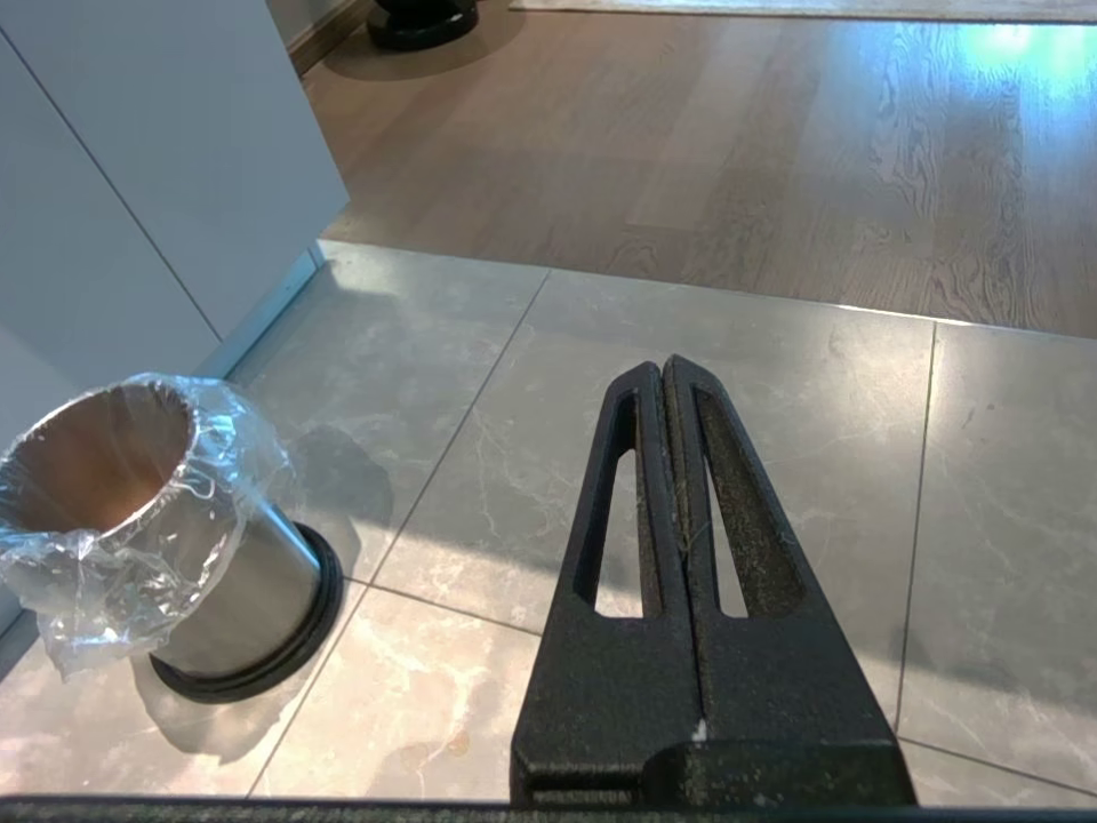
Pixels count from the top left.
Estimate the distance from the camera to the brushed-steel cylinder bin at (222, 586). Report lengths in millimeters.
689 mm
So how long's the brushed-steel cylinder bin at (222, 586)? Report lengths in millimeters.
348 mm
